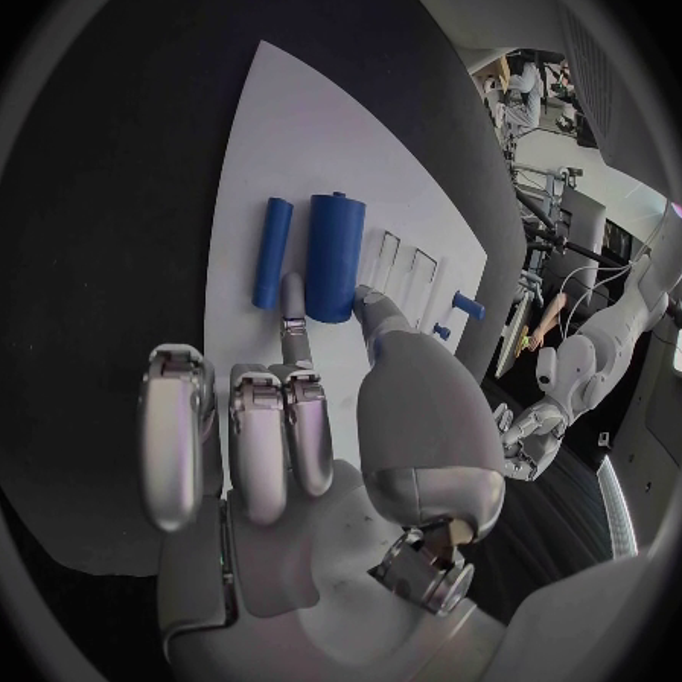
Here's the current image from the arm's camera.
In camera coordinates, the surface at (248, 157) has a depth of 8.8 cm.
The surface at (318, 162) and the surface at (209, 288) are 9.2 cm apart.
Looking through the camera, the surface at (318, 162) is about 11.0 cm away.
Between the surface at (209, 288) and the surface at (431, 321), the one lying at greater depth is the surface at (431, 321).
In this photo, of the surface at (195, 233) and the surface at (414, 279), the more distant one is the surface at (414, 279).
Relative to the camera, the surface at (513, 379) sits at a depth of 172.0 cm.
